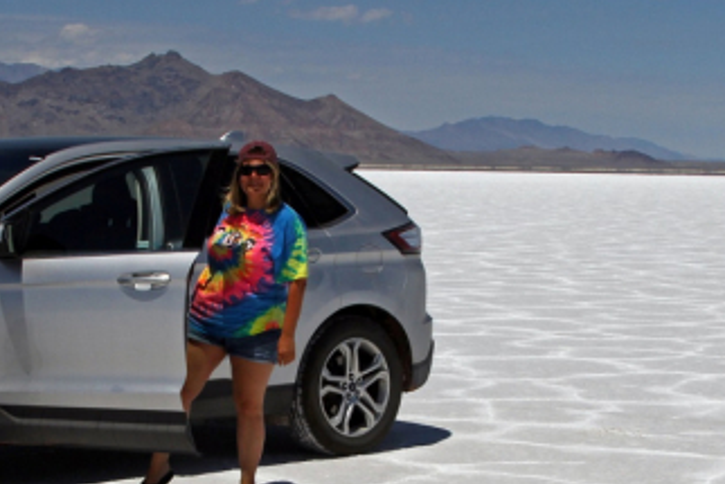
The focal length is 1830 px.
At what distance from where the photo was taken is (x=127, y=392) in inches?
315

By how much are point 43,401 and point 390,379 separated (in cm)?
211

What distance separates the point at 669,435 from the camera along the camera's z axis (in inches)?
391

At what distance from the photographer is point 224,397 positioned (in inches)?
328

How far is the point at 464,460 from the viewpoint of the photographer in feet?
29.9

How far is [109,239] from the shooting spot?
820 centimetres

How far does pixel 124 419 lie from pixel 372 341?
164cm

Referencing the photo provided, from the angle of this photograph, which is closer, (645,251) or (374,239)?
(374,239)

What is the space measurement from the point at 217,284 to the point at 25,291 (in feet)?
2.92

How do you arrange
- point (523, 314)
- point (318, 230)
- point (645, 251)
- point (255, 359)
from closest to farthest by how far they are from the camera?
point (255, 359)
point (318, 230)
point (523, 314)
point (645, 251)

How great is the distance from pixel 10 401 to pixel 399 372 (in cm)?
234

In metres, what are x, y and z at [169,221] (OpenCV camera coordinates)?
(-0.88, -0.09, 8.36)

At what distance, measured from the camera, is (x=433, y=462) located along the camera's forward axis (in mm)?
9064

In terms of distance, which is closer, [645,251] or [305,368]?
[305,368]

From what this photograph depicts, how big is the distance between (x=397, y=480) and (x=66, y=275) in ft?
6.11

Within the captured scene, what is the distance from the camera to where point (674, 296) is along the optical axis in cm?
1996

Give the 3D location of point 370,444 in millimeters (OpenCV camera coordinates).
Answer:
(41, 1032, 9287)

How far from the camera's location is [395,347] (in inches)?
369

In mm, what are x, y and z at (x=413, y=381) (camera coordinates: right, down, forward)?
(261, 719, 9416)

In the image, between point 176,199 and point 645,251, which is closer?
point 176,199

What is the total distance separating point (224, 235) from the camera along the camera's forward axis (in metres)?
7.59

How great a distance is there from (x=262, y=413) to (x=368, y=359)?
4.19 feet

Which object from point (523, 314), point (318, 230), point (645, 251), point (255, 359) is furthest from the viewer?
point (645, 251)
